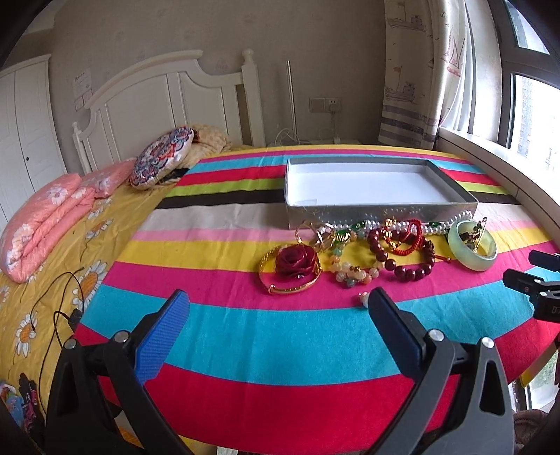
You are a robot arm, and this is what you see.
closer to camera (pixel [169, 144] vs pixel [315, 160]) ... pixel [315, 160]
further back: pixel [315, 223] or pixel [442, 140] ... pixel [442, 140]
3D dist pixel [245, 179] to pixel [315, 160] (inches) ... 5.3
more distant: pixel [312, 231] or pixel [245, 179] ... pixel [245, 179]
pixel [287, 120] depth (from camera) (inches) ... 42.6
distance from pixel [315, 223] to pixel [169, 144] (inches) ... 33.0
